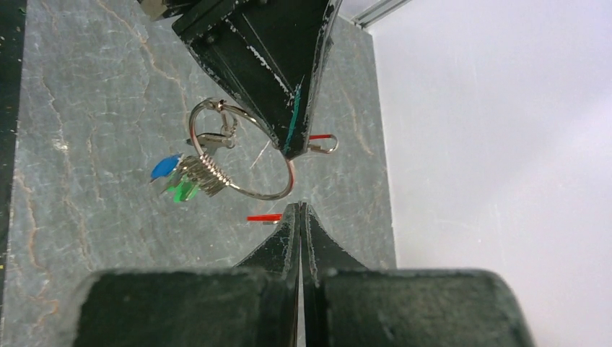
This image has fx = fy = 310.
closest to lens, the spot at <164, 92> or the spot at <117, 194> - The spot at <117, 194>
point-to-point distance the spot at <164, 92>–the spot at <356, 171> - 43.0 cm
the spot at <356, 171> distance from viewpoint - 71.0 cm
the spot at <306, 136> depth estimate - 16.7 cm
